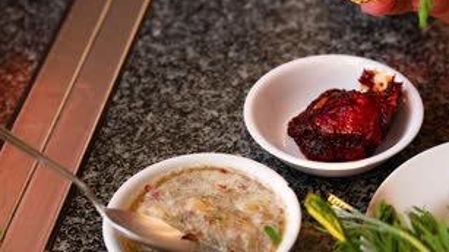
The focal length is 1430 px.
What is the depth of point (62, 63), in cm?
74.3
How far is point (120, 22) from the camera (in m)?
0.773
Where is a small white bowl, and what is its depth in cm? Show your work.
Pixel: (307, 88)
Endpoints: (244, 104), (421, 115)
Apparent size = sqrt((421 - 244)^2 + (115 - 104)^2) = 177 px
Physical size ≈ 8.7 cm
Distance from the camera = focal length * physical size / apparent size = 1430 * 8.7 / 177 = 70.3 cm
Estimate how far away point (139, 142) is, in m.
0.694
